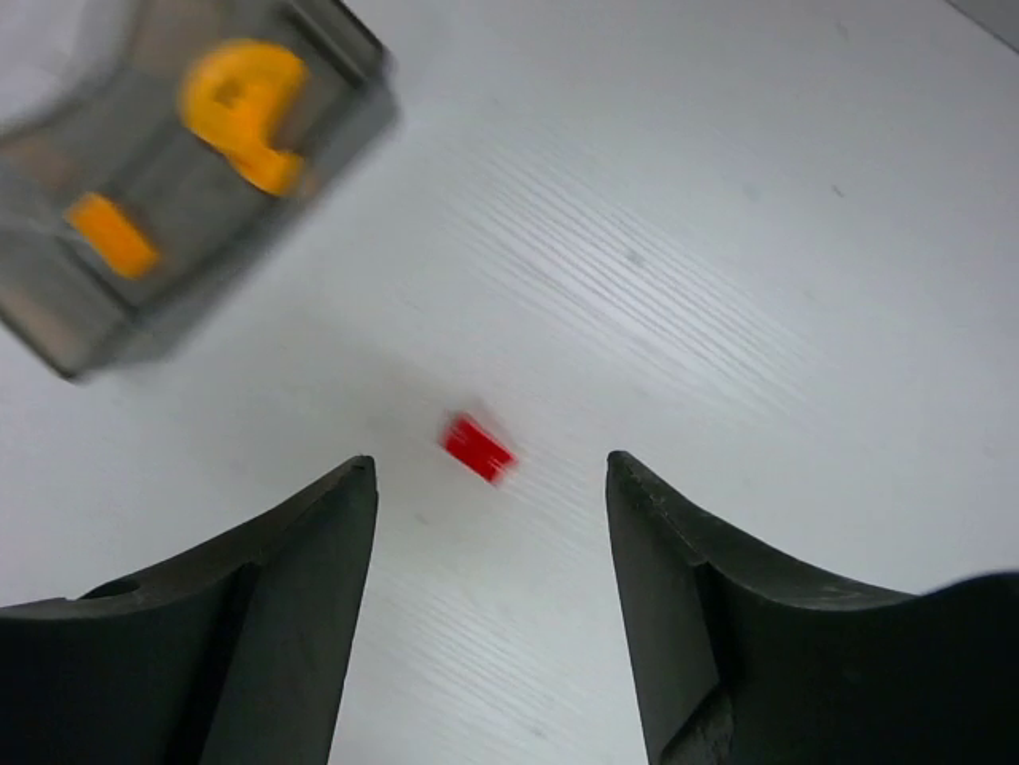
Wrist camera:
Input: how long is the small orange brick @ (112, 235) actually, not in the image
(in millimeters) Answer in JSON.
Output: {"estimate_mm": 40}
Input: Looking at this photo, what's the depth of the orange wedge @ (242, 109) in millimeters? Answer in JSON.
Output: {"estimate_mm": 251}
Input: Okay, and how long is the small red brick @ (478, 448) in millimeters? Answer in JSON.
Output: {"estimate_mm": 33}
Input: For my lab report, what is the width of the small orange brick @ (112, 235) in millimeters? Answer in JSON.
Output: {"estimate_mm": 19}
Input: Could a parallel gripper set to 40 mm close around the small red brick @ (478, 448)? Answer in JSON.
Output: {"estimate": true}
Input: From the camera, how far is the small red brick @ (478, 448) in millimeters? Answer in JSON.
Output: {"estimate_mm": 284}
